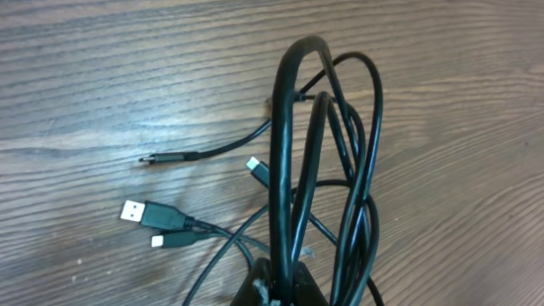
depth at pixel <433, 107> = 38.7 centimeters
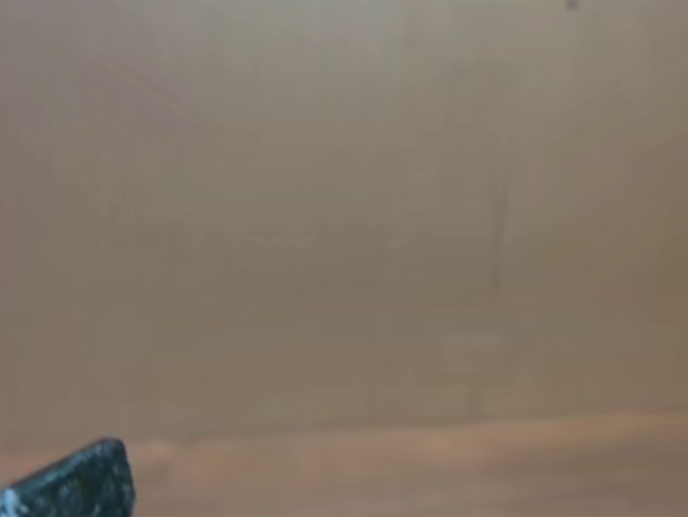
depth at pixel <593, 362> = 75.3 centimeters
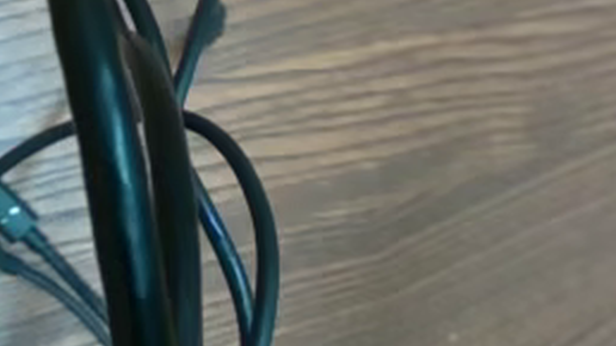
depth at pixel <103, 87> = 6.4 centimeters
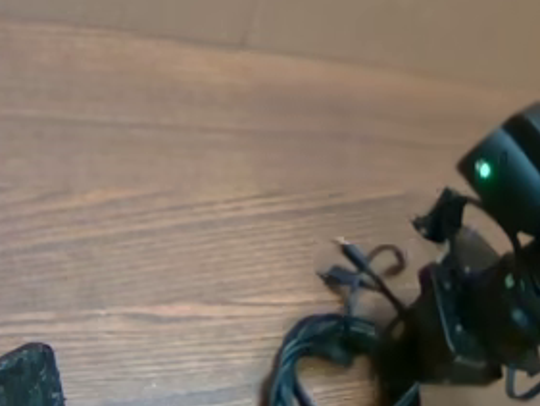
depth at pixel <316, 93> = 76.4 centimeters
